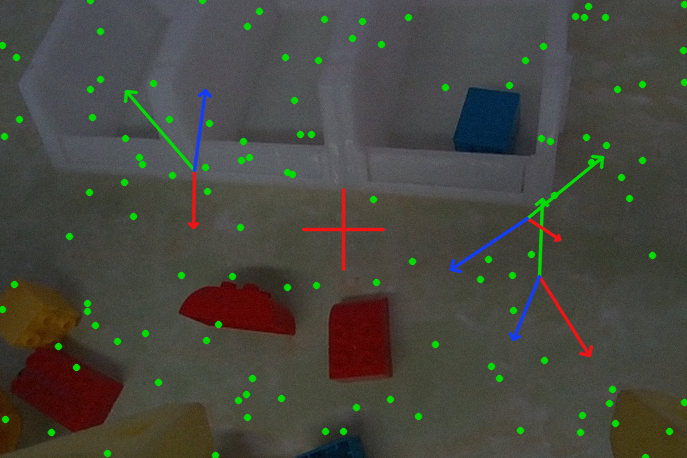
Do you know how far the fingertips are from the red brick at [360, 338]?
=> around 0.184m
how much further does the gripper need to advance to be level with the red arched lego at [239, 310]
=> around 0.172m
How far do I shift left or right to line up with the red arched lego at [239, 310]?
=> left by 0.096m
